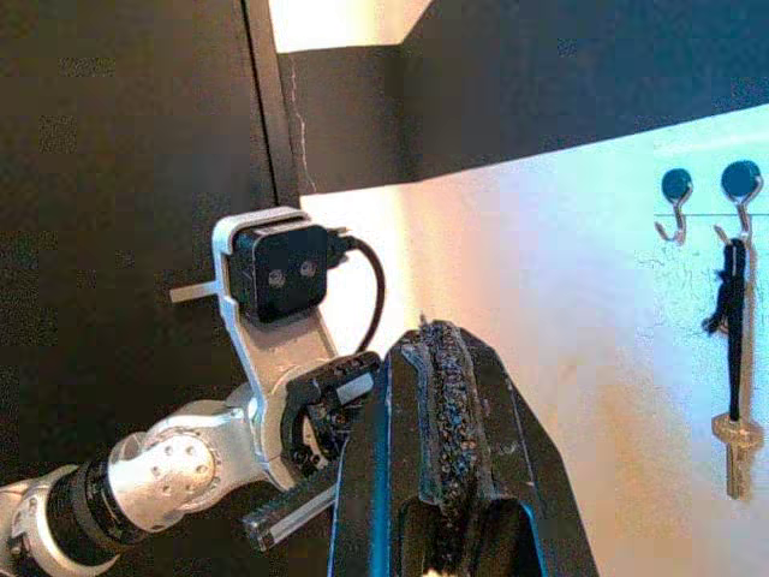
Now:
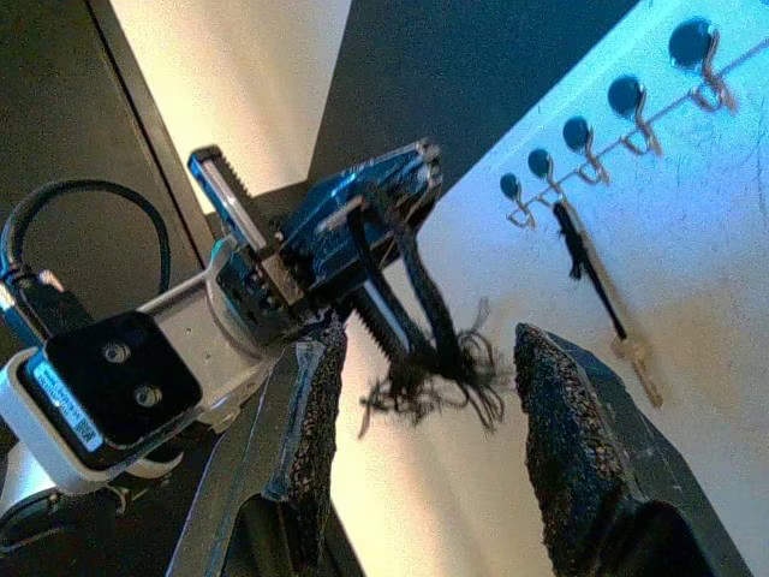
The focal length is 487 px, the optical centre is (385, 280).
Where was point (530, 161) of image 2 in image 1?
[725, 173]
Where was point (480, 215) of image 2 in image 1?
[614, 196]
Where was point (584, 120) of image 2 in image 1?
out of view
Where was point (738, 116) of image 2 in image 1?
out of view
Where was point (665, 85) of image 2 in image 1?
out of view
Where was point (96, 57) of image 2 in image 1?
out of view
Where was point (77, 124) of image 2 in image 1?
out of view
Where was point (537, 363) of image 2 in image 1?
on the gripper
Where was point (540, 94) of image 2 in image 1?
out of view
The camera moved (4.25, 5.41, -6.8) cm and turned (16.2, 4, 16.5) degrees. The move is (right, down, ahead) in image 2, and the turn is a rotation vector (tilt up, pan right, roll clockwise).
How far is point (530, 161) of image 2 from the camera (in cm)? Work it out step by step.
Match in image 1: (725, 173)
Lens distortion: small
With the camera's turn undone = (725, 173) rotated by (-16.2, -4, -16.5) degrees = (642, 233)
Shift in x = 642 - 530 = 112 px
Pixels from centre = 642 - 385 = 257 px
Depth = (focal length * move right - pixels from centre * move ahead) / shift = (487 * 4.25 - 257 * (-6.8)) / 112 = (2069.75 - (-1747.6)) / 112 = 3817.35 / 112 = 34.1 cm
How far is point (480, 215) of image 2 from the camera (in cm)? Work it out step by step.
Match in image 1: (614, 196)
Lens distortion: small
With the camera's turn undone = (614, 196) rotated by (-16.2, -4, -16.5) degrees = (557, 280)
Shift in x = 557 - 480 = 77 px
Pixels from centre = 557 - 385 = 172 px
Depth = (focal length * move right - pixels from centre * move ahead) / shift = (487 * 4.25 - 172 * (-6.8)) / 77 = (2069.75 - (-1169.6)) / 77 = 3239.35 / 77 = 42.1 cm
